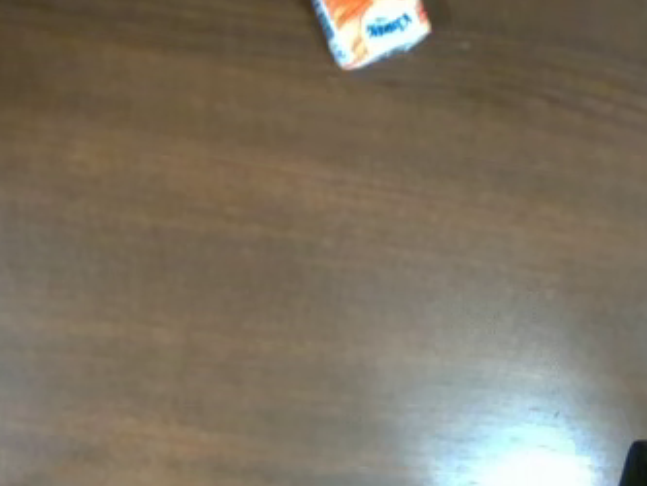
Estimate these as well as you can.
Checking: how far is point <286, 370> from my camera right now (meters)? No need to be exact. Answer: That's 0.39 meters.
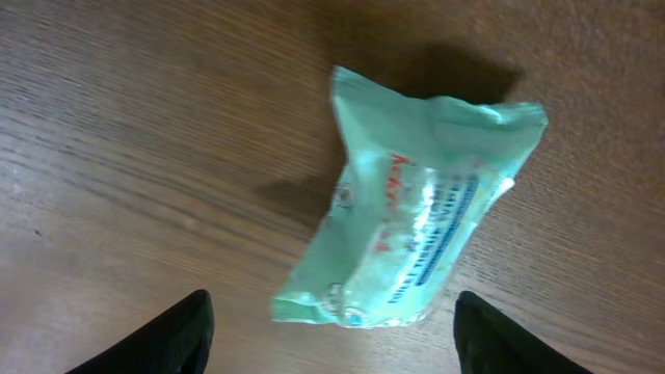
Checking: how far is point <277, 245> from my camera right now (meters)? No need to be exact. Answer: That's 0.18 meters.
